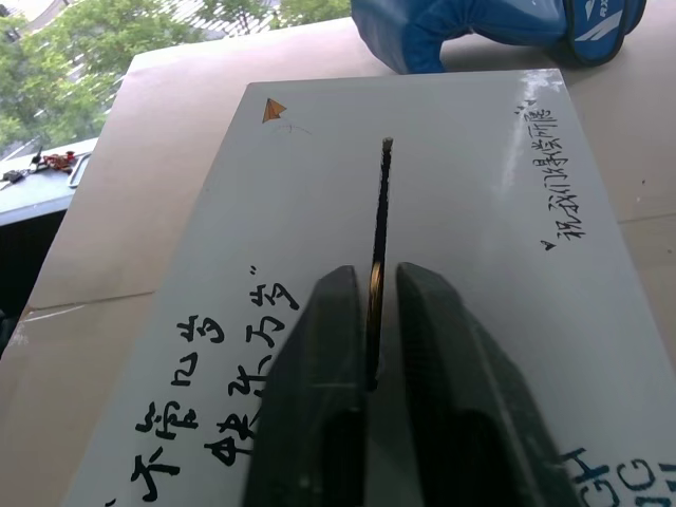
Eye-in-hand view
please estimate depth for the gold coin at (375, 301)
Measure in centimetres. 10.4 cm
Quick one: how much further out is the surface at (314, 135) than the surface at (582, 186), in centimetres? 2.3 cm
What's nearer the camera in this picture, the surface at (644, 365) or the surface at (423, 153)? The surface at (644, 365)
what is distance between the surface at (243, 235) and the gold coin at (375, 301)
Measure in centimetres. 4.7 cm
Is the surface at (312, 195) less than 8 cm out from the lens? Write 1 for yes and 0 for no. 0
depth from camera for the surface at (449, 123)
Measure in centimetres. 14.3 cm
